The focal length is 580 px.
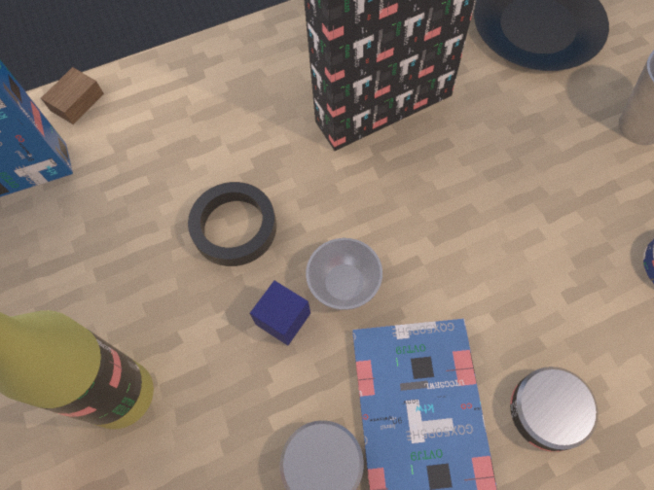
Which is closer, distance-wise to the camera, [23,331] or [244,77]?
[23,331]

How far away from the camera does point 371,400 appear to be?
627 mm

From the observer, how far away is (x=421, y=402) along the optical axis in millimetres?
624

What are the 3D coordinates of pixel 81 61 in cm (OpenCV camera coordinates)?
(-76.6, -57.2, 183.1)

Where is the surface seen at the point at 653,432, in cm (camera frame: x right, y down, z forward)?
(35.4, 20.3, 61.3)

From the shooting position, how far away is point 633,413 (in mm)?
622

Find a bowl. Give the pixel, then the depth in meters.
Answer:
[344, 273], 0.698 meters

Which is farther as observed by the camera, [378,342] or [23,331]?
[378,342]

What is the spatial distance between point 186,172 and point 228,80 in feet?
0.522

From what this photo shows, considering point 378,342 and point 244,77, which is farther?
point 244,77

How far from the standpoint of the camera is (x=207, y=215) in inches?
29.03

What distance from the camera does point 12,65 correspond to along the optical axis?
6.015 feet

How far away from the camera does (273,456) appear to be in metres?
0.620

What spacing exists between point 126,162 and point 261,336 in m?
0.307

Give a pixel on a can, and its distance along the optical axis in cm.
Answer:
(554, 409), 59.3 cm

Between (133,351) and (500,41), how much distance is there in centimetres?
65.2

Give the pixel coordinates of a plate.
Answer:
[543, 31]

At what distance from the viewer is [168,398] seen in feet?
2.132

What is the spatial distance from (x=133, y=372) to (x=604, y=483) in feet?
1.649

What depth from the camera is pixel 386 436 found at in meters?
0.611
